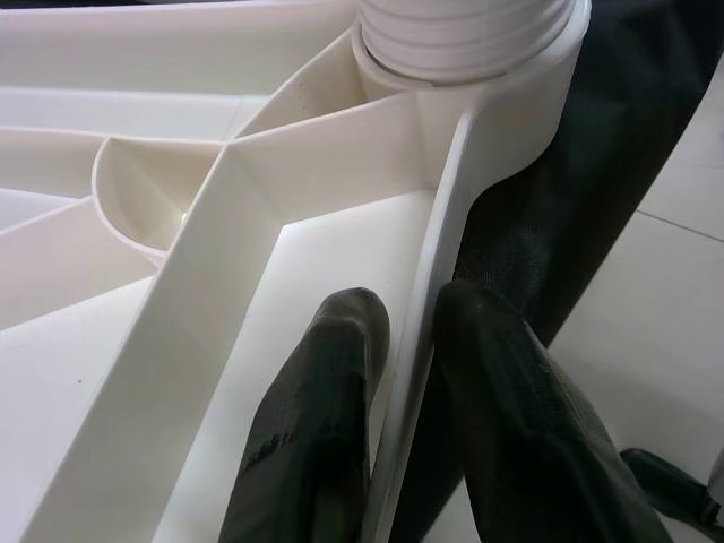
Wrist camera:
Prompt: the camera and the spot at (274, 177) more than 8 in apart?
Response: No

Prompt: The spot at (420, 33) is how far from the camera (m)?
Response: 0.095

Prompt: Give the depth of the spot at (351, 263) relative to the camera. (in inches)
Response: 5.2

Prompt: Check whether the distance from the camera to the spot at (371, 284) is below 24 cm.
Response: Yes

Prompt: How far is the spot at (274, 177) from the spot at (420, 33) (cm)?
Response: 5.8

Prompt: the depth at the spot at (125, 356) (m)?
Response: 0.097

